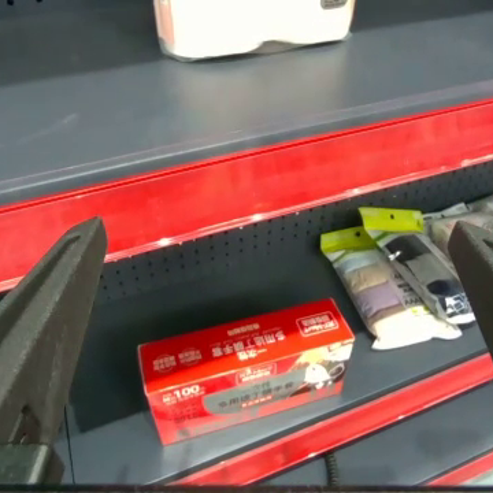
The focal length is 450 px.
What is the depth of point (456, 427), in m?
0.954
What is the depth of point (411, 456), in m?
0.918
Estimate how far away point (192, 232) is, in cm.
25.4
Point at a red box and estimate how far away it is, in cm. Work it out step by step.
Position in the image: (228, 374)
Edge pixels: (146, 396), (353, 337)
Span in the image = √((353 − 146)² + (396 − 337)²) = 215 px
Actual span ≈ 24.2 cm
Distance from the camera = focal length × actual span / span in the image = 450 × 24.2 / 215 = 50.7 cm
